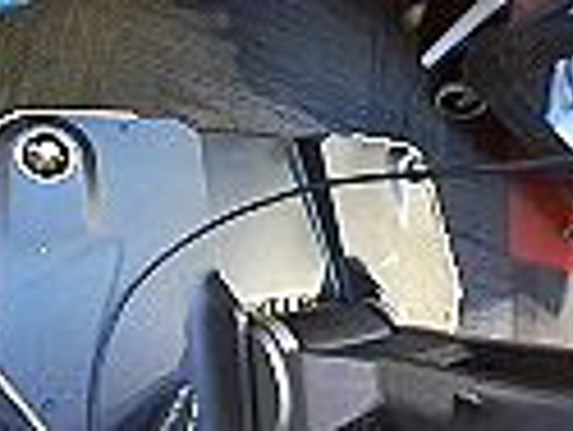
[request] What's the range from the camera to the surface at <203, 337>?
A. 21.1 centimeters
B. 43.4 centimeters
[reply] B. 43.4 centimeters
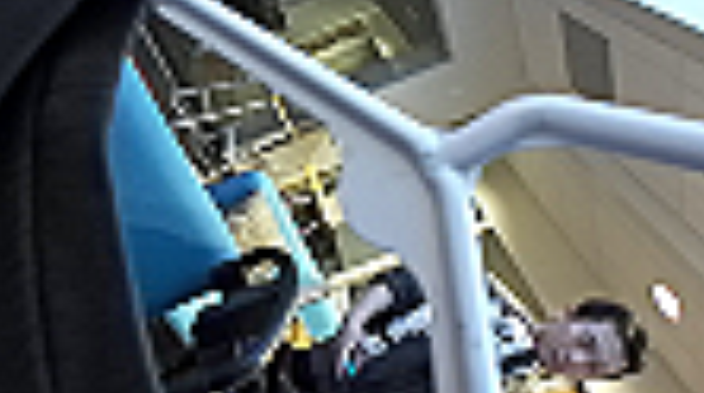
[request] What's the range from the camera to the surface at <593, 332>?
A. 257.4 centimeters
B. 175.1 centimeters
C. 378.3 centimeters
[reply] B. 175.1 centimeters
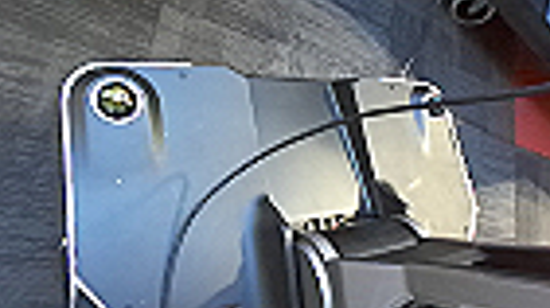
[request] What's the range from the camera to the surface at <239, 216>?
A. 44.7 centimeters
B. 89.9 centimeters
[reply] A. 44.7 centimeters
